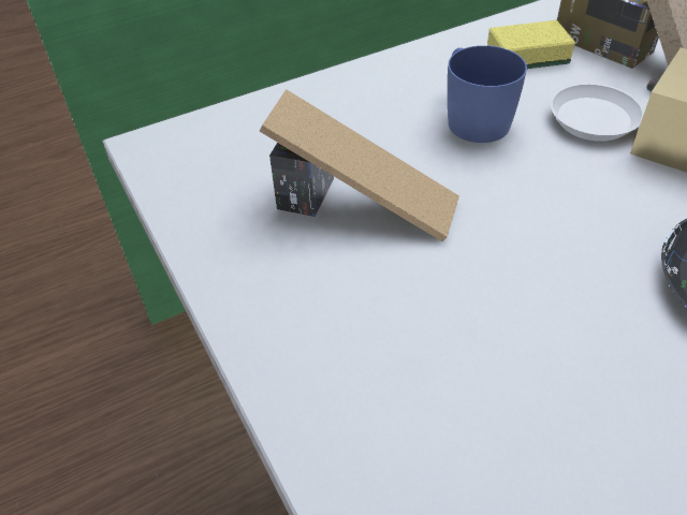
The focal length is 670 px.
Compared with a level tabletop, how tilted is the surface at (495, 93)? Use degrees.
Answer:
88
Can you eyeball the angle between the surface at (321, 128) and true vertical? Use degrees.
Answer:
62
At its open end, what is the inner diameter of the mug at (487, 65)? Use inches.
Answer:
3.0
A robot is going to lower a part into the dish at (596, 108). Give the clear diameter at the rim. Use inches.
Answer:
3.6
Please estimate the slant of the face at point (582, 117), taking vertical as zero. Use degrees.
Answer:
90
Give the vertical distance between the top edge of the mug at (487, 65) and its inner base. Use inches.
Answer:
2.5
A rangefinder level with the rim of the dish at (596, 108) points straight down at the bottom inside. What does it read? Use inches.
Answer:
0.5
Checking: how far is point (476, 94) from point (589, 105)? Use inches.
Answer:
6.3
